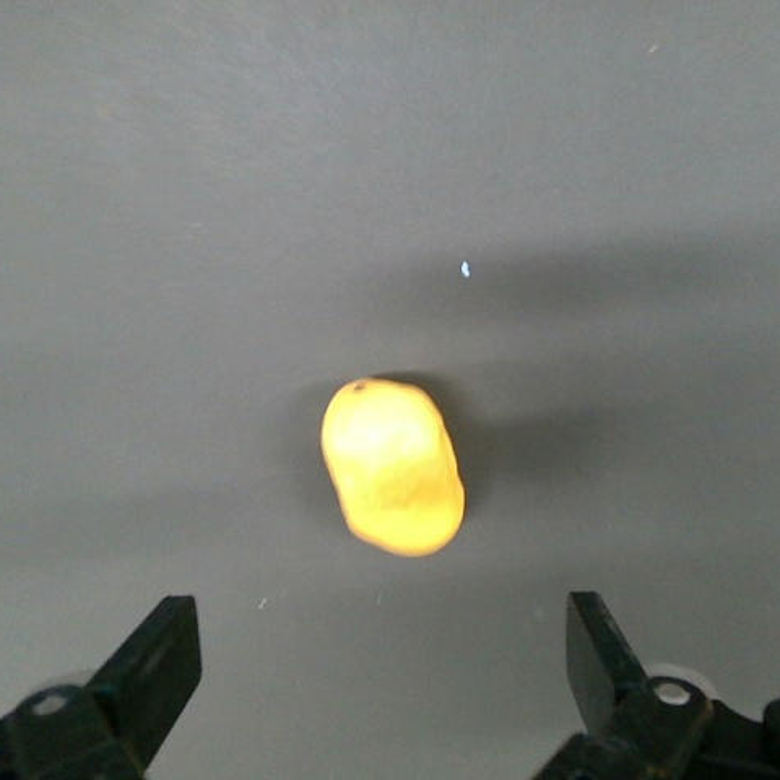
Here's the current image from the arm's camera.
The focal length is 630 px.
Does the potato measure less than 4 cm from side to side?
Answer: No.
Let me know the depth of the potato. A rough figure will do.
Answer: 27 cm.
